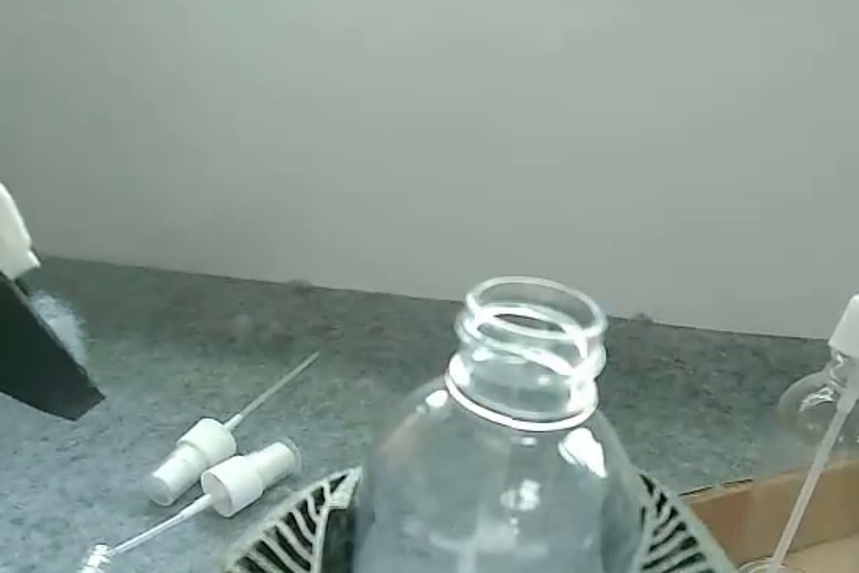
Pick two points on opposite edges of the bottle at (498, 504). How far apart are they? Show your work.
True size ≈ 4.6 cm
Opposite edges: (359, 495), (639, 515)
Apparent size = √((639 - 359)² + (515 - 495)²) = 281 px
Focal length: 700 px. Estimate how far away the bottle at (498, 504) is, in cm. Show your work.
Depth = focal length × true size / apparent size = 700 × 4.6 / 281 = 11.5 cm
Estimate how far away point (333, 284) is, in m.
0.518
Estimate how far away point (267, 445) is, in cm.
35.6
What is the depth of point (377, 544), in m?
0.116
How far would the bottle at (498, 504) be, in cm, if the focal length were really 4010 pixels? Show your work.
Depth = focal length × true size / apparent size = 4010 × 4.6 / 281 = 65.6 cm
